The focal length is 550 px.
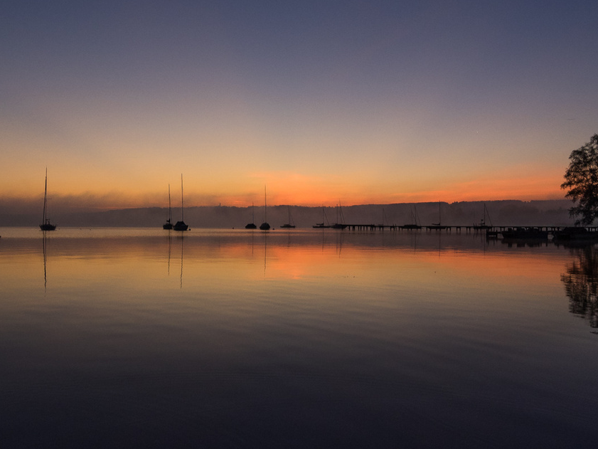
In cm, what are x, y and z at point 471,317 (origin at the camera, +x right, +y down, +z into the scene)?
(523, 279, 1742)

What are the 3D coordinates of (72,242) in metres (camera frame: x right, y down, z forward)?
(-29.04, 2.25, 69.40)

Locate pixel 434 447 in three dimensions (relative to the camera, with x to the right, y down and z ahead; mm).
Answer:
(1753, 2882, 7624)

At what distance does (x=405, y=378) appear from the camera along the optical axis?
1079 cm

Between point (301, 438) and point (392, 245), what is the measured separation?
62385mm

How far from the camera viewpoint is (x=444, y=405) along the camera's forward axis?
9.27 meters

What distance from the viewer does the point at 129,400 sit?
9.22 metres

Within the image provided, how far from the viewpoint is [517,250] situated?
6124 cm

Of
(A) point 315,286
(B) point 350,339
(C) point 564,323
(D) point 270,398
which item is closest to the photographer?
(D) point 270,398

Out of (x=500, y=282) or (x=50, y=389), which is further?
(x=500, y=282)

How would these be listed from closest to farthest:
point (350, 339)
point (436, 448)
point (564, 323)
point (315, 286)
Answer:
point (436, 448) < point (350, 339) < point (564, 323) < point (315, 286)

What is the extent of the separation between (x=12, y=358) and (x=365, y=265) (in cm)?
2668

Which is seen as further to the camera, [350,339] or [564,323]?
[564,323]

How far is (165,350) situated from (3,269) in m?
22.4

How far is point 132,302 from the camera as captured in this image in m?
19.5

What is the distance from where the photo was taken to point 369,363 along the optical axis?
1185cm

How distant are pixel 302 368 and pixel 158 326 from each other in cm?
540

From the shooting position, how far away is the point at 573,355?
12941mm

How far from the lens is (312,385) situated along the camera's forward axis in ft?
33.7

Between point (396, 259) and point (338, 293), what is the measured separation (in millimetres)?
20856

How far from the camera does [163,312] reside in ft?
56.9

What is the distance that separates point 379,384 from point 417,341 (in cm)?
389

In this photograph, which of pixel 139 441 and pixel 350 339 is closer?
pixel 139 441
